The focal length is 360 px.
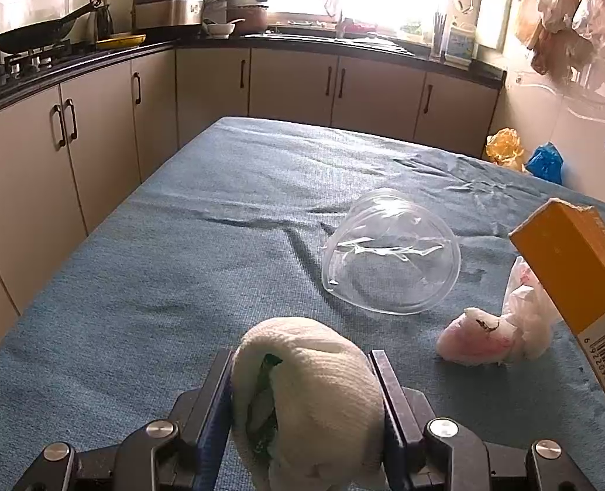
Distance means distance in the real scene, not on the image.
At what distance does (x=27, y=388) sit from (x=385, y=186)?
0.352 m

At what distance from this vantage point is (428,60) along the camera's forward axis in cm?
128.7

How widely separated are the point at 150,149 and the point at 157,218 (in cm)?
129.7

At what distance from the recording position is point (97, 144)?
3.357 feet

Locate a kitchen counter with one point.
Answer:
(12, 83)

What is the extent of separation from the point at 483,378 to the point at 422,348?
0.041 m

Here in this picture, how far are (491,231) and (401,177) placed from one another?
4.71 inches

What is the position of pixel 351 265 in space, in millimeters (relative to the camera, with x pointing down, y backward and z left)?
(14, -251, -35)

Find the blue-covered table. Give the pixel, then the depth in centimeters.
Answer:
(164, 252), 23.9 centimeters

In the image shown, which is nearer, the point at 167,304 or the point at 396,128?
the point at 167,304

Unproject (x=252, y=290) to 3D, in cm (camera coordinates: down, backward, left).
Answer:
(2.8, -21.9, 3.1)

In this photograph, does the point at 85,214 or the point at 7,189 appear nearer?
the point at 7,189

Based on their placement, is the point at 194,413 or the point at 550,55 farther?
the point at 550,55

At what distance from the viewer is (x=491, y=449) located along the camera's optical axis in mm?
68

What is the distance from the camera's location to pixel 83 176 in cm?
98.7

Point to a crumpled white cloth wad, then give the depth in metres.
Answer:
(310, 404), 0.074 metres

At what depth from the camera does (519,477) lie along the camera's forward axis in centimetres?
5.8

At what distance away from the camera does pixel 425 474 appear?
0.210 ft

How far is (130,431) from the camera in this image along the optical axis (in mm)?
133

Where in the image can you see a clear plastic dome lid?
(389, 255)

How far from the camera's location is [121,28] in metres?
1.469
